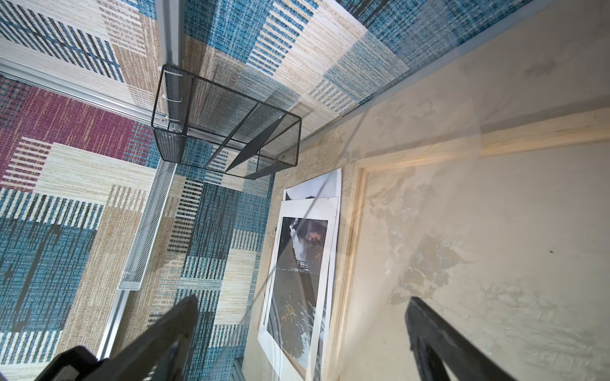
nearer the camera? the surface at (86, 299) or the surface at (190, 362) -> The surface at (86, 299).
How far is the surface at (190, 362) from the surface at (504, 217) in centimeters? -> 93.4 cm.
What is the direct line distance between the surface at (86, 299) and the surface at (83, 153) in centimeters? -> 40.2 cm.
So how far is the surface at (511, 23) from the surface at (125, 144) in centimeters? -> 94.6 cm.
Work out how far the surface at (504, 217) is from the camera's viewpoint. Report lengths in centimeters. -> 22.8 cm.
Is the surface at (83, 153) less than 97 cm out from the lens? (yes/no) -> Yes.
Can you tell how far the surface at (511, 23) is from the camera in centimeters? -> 26.6 cm.
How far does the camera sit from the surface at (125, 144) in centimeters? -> 70.0 cm.
